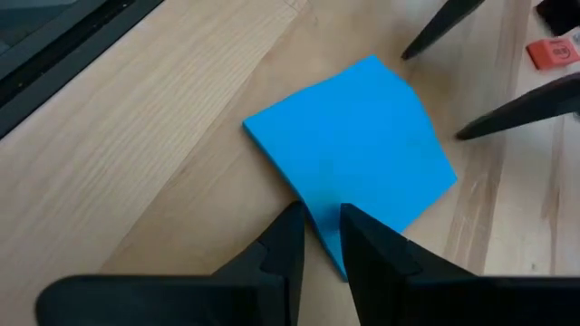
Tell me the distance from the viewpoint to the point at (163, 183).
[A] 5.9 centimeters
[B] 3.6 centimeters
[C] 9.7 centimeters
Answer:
C
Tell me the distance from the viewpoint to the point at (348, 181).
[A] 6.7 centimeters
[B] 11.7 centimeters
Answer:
B
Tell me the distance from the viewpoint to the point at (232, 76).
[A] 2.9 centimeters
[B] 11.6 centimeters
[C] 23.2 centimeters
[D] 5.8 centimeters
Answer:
B
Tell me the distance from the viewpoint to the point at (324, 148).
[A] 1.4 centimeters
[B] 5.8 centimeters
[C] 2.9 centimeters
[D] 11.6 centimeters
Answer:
D
